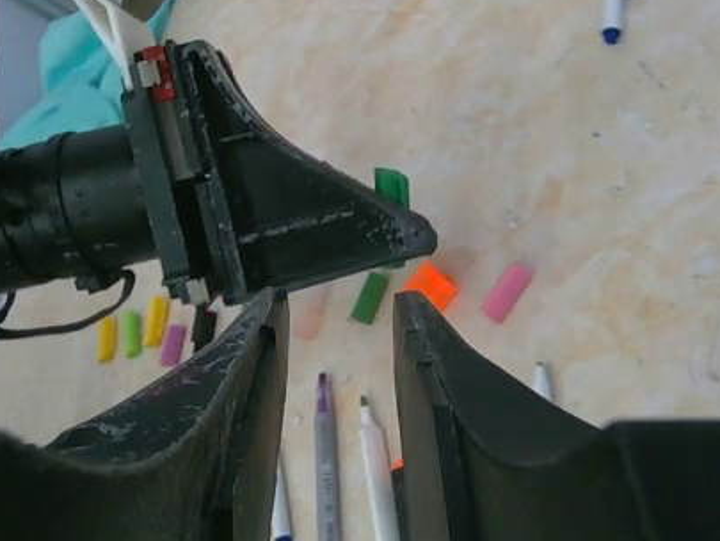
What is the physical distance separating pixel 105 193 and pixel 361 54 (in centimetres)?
29.6

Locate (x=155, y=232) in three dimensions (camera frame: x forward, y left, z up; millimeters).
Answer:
(249, 73, 14)

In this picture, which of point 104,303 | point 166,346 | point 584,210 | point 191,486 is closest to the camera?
point 191,486

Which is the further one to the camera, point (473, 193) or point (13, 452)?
point (473, 193)

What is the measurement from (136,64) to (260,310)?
0.486 feet

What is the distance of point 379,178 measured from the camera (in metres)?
0.285

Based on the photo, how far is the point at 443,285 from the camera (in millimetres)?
369

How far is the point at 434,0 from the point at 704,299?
0.283m

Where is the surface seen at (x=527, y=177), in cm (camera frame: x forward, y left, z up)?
(36.9, -8.9, 5.0)

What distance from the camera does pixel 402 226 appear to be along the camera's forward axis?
0.279 m

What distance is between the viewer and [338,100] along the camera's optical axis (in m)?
0.503

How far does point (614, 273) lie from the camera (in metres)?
0.320

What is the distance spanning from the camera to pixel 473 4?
442 millimetres

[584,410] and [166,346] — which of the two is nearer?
[584,410]

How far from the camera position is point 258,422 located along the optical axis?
10.9 centimetres

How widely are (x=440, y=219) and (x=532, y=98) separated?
85 mm

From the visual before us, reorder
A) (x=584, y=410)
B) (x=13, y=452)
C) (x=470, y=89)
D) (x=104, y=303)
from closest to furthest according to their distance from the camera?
(x=13, y=452)
(x=584, y=410)
(x=470, y=89)
(x=104, y=303)

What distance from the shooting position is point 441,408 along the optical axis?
0.089 metres

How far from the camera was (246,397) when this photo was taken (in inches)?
3.88

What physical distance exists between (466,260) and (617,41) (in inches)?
5.54

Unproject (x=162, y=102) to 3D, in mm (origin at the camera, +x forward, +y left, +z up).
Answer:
(247, 71, 61)

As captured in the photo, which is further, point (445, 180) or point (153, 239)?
point (445, 180)

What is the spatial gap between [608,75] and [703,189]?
0.086 metres
